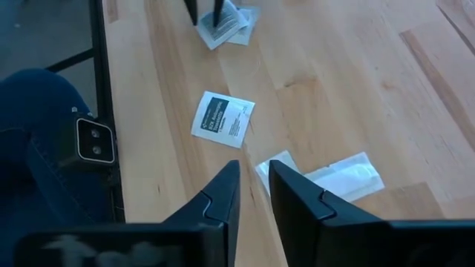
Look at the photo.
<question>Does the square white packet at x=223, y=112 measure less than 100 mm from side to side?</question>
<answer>Yes.</answer>
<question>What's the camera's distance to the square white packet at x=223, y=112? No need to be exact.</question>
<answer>25 cm.</answer>
